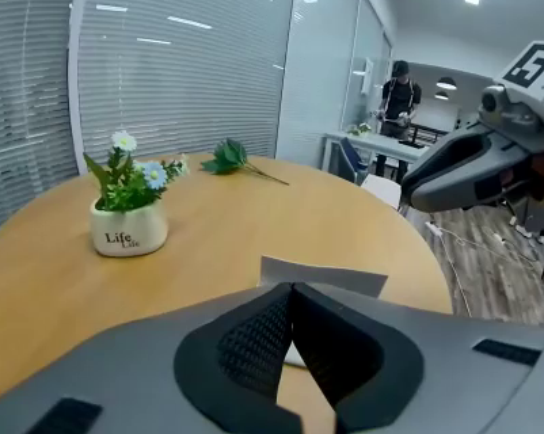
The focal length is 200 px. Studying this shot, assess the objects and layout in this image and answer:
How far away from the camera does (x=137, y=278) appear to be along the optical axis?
10.88 inches

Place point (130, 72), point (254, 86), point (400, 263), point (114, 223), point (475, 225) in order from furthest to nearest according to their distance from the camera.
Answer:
point (475, 225) > point (254, 86) > point (130, 72) > point (400, 263) > point (114, 223)

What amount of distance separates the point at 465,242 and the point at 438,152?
241.5 cm

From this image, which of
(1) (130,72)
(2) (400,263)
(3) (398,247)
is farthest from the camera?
(1) (130,72)

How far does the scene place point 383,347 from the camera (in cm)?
5.2

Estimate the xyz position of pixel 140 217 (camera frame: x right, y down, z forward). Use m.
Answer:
(-0.201, 0.005, 0.290)

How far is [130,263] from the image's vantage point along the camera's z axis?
29.7 centimetres

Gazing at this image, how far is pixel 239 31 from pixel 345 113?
1.68 m

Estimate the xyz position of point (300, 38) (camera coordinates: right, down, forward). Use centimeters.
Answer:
(18.0, -124.5, 110.5)

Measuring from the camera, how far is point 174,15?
0.56 metres

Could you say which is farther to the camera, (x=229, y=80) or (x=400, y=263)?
(x=229, y=80)

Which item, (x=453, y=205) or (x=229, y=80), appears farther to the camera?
(x=229, y=80)

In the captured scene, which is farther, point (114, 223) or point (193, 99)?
point (193, 99)

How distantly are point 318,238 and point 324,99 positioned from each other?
1.74 metres

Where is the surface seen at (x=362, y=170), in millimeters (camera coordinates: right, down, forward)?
(609, -306, 1265)

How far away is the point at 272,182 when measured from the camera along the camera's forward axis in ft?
2.12

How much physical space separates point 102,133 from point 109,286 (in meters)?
0.68

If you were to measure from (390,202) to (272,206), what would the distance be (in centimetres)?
90.7

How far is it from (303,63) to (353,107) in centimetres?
129.2

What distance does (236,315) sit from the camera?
8.0 cm

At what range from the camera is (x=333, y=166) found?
82.77 inches

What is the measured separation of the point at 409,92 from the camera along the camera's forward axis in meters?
2.02

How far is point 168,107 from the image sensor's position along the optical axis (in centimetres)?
76.6
